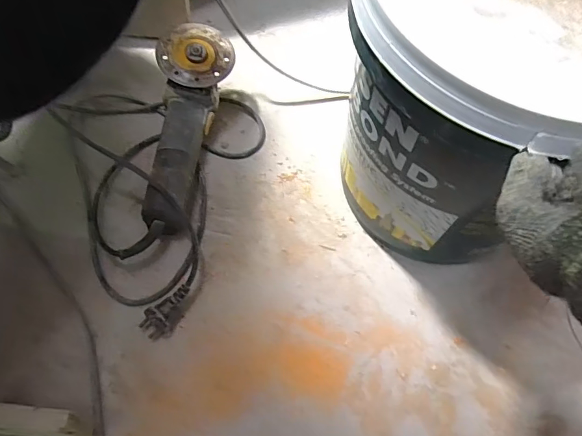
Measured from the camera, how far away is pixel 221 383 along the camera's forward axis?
1.741ft

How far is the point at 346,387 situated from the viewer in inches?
21.06

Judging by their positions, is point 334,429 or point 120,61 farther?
point 120,61

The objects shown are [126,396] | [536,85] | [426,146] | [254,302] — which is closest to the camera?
[536,85]

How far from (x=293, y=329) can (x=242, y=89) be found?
1.231 feet

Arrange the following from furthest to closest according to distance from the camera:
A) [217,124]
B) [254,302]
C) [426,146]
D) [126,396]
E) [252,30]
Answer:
[252,30] → [217,124] → [254,302] → [126,396] → [426,146]

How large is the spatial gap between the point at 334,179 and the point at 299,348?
0.237 metres

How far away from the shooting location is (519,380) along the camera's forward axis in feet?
1.763

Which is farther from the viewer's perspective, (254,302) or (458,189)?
(254,302)

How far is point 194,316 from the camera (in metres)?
0.561

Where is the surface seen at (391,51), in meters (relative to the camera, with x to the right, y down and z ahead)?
(0.073, -0.121, 0.339)

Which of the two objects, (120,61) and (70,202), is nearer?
(70,202)

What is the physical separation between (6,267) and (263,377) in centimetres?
33.2

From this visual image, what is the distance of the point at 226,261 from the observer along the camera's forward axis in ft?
1.947

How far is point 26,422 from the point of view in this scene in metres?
0.436

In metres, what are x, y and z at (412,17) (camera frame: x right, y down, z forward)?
(0.087, -0.144, 0.336)

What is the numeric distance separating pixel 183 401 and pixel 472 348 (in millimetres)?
343

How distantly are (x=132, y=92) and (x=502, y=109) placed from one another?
0.563m

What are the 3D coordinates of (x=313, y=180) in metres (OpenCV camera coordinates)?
(0.031, -0.053, 0.653)

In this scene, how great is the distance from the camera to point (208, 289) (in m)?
0.576

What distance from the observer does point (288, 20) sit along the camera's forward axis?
2.588 ft

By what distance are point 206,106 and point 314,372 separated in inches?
14.50

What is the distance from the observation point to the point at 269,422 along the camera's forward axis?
0.516 metres
